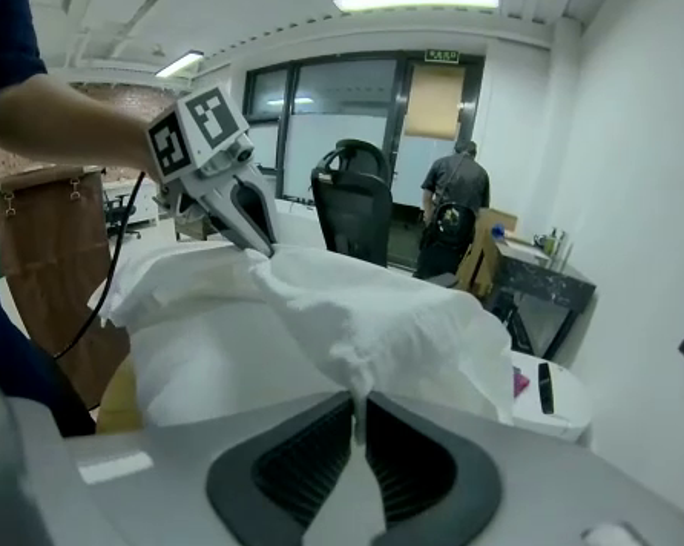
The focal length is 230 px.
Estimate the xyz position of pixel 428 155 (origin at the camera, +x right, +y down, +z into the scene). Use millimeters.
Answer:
(960, -1339, 2355)

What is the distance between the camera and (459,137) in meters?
2.12

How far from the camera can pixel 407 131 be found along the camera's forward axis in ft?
7.80

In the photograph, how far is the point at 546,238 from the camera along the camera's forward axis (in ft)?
4.13

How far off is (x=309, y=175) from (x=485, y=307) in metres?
2.90

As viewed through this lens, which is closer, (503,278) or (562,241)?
(503,278)

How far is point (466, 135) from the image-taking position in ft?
6.82

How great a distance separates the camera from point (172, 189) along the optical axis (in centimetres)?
21.5

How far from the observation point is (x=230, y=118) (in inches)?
8.26

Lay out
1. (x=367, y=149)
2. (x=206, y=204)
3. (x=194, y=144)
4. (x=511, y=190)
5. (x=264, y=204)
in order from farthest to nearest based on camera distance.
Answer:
(x=511, y=190) → (x=367, y=149) → (x=264, y=204) → (x=206, y=204) → (x=194, y=144)

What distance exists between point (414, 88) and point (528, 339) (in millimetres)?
2751

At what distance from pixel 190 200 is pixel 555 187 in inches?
89.25

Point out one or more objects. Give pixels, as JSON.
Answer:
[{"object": "pillow", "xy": [201, 355]}]

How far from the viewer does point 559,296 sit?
808 mm

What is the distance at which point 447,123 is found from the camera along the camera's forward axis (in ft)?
7.01

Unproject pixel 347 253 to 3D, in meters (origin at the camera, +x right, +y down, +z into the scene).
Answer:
(0.023, -0.086, 1.031)

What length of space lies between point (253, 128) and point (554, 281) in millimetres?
4266

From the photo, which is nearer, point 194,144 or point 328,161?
point 194,144
